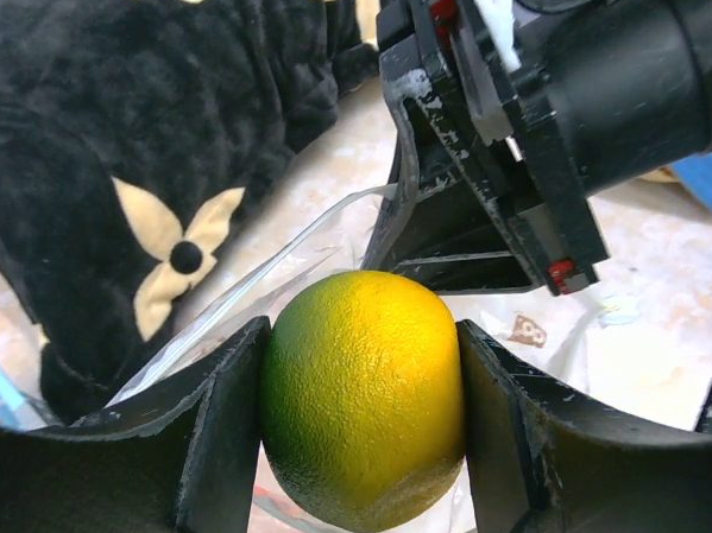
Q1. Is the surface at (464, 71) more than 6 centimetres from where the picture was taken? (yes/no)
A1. Yes

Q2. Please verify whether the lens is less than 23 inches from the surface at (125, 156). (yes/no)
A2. Yes

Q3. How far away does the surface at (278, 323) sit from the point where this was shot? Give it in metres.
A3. 0.13 metres

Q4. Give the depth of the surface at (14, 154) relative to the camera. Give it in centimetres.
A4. 34 centimetres

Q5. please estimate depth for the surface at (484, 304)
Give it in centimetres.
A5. 41 centimetres

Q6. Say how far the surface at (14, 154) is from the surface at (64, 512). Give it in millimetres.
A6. 370 millimetres

